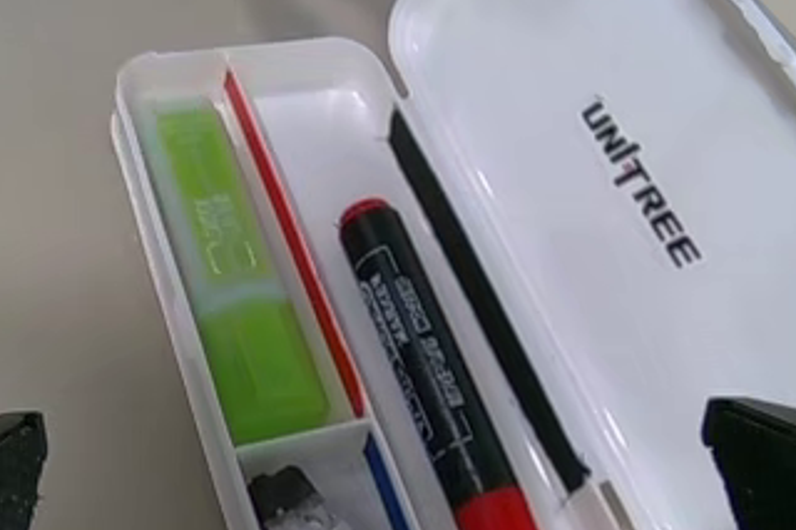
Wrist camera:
[INFO] breadth of the green highlighter at column 257, row 354: 2.3 centimeters
[INFO] estimated depth of the green highlighter at column 257, row 354: 24.7 centimeters
